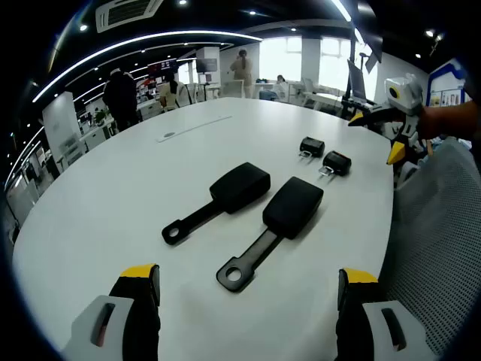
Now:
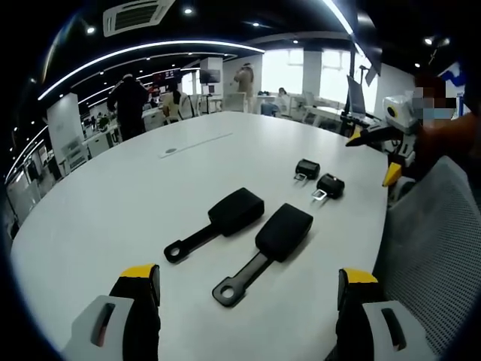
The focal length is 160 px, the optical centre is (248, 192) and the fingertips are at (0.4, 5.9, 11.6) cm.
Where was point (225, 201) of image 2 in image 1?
[228, 176]
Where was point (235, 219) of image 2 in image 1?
[239, 194]
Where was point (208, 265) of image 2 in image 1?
[211, 245]
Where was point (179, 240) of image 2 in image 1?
[179, 219]
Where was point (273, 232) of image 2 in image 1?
[281, 207]
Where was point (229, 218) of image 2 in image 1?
[233, 194]
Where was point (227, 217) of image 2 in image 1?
[230, 193]
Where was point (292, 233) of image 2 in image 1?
[302, 208]
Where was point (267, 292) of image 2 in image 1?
[277, 273]
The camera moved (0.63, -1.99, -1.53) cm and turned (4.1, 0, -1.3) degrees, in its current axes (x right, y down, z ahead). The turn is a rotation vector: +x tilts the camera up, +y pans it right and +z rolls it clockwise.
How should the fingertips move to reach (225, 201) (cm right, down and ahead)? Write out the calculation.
Match in image 1: (228, 176)
Lens distortion: small
Without the rotation = (228, 176) rotated by (-4.1, 0, 1.3) degrees = (228, 187)
Disparity in y = 187 - 201 = -14 px
Pixels from centre = 187 - 192 = -5 px
Depth = (focal length × move down - pixels from centre × move ahead) / disparity = (160 × (-1.99) - (-5) × (-1.53)) / (-14) = (-318.4 - 7.65) / (-14) = -326.05 / (-14) = 23.3 cm
Right of the camera = (x - centre x) × depth / focal length = (225 - 248) × 23.3 / 160 = -3.3 cm
Down from the camera = (y - centre y) × depth / focal length = (201 - 192) × 23.3 / 160 = 1.3 cm
Offset = (right, down, depth) - fingertips = (-3.3, 1.3, 23.3) - (0.4, 5.9, 11.6) = (-3.7, -4.6, 11.7) cm
Is that point where the fingertips would close? no
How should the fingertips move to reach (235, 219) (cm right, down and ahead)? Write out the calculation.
Match in image 1: (239, 194)
Lens distortion: small
Without the rotation = (239, 194) rotated by (-4.1, 0, 1.3) degrees = (239, 205)
Disparity in y = 205 - 219 = -14 px
Pixels from centre = 205 - 192 = 13 px
Depth = (focal length × move down - pixels from centre × move ahead) / disparity = (160 × (-1.99) - 13 × (-1.53)) / (-14) = (-318.4 - (-19.89)) / (-14) = -298.51 / (-14) = 21.3 cm
Right of the camera = (x - centre x) × depth / focal length = (235 - 248) × 21.3 / 160 = -1.7 cm
Down from the camera = (y - centre y) × depth / focal length = (219 - 192) × 21.3 / 160 = 3.6 cm
Offset = (right, down, depth) - fingertips = (-1.7, 3.6, 21.3) - (0.4, 5.9, 11.6) = (-2.1, -2.3, 9.7) cm
Is that point where the fingertips would close? no
